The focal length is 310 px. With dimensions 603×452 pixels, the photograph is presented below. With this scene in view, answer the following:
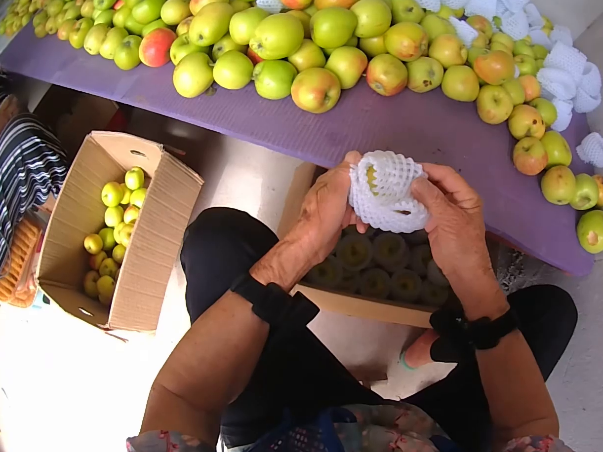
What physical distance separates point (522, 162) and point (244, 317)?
17.57 inches

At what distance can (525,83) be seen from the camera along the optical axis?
40.6 centimetres

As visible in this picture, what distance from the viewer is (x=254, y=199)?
2.752ft

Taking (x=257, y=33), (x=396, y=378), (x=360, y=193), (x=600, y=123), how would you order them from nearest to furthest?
(x=360, y=193), (x=257, y=33), (x=600, y=123), (x=396, y=378)

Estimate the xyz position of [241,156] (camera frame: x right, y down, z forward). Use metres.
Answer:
(-0.188, -0.206, 0.894)

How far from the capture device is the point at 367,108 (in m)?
0.424

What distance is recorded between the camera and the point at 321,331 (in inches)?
28.86

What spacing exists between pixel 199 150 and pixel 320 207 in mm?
736

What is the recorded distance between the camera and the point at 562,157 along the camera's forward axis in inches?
14.07

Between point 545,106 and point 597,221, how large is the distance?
0.772 ft

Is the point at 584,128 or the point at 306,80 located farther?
the point at 584,128

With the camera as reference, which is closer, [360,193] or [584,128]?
[360,193]

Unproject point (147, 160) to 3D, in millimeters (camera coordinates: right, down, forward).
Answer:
(-420, -171, 725)

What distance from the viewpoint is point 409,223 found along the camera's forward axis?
0.255 m

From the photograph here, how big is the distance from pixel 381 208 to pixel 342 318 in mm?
546

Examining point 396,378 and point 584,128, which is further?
point 396,378

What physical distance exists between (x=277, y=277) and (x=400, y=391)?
63.0cm

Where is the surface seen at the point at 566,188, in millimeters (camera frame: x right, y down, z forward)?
(412, -65, 343)

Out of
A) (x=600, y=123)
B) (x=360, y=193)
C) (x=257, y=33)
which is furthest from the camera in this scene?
(x=600, y=123)

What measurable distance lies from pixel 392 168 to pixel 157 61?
0.431 metres

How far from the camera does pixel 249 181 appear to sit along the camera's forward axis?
0.862 m

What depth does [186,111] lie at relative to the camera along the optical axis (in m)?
0.421

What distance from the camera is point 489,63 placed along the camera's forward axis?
347mm
